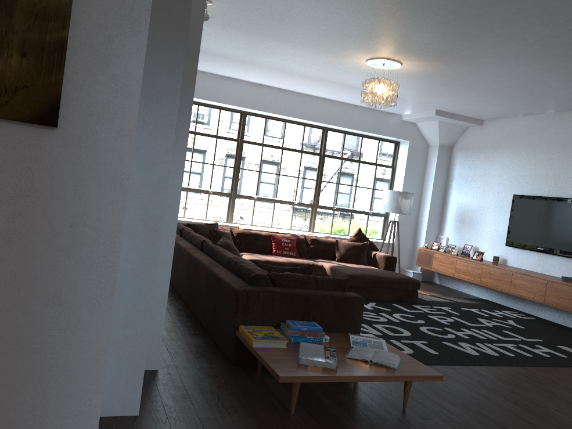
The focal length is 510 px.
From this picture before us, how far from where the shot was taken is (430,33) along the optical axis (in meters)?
5.00

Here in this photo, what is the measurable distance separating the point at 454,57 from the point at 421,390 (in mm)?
3677

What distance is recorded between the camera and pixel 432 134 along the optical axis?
9.46 m

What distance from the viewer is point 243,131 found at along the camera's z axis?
874cm

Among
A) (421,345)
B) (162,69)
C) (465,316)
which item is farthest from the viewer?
(465,316)

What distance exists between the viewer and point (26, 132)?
4.10 feet

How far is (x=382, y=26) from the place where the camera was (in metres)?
4.99

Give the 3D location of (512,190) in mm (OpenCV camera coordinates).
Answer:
(3588, -386, 8168)

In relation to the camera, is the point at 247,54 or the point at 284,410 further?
the point at 247,54

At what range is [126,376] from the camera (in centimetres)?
265

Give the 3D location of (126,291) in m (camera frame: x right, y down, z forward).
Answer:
(-0.81, 0.39, 2.62)

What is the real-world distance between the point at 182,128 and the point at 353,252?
5026 millimetres

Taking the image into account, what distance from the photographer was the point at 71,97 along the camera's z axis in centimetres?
128

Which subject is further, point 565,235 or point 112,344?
point 565,235

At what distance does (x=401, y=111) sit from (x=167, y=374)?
23.1 feet

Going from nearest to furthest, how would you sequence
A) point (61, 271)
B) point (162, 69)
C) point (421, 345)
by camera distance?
point (61, 271) < point (162, 69) < point (421, 345)

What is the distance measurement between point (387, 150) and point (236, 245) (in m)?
3.99

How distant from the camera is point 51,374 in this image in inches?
51.9

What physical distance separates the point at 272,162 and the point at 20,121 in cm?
783

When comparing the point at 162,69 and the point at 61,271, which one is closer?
the point at 61,271

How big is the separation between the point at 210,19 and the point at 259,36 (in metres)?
0.63

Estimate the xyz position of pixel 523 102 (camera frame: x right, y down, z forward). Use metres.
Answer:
(3.34, -1.58, 7.25)

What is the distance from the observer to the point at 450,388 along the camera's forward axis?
380cm
